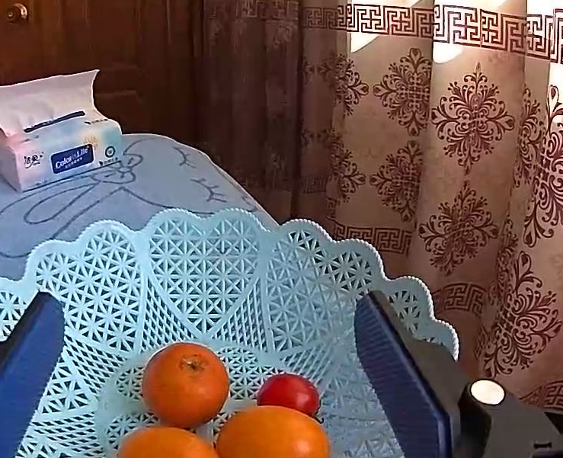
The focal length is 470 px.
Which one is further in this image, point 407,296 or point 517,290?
point 517,290

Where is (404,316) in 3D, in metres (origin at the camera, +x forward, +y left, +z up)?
(0.225, -0.062, -0.044)

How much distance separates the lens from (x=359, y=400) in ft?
0.694

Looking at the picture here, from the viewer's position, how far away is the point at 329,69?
1.038 meters

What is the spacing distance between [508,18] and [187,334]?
0.555 meters

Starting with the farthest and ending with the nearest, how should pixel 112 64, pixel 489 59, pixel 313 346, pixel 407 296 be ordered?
pixel 112 64 > pixel 489 59 > pixel 313 346 > pixel 407 296

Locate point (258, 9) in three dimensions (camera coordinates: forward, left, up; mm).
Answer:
(988, 41, 499)

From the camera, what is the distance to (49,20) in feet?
3.878

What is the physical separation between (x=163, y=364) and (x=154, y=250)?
95 millimetres

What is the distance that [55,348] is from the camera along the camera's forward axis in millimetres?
101

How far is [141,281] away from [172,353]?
0.259ft

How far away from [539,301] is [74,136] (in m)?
0.500

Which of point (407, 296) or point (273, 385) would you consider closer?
point (273, 385)

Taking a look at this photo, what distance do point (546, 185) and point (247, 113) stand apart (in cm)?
81.4

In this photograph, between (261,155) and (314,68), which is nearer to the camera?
(314,68)

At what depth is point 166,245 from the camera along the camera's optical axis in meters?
0.276

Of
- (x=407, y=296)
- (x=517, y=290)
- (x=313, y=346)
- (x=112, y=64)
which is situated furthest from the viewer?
(x=112, y=64)

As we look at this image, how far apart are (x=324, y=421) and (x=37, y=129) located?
39.5 centimetres

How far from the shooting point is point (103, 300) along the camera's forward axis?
249 mm

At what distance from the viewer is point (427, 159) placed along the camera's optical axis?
0.617 metres

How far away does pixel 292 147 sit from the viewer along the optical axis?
1122 mm

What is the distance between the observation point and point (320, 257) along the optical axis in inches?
10.63

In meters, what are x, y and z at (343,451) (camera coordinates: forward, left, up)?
(0.187, -0.030, -0.097)
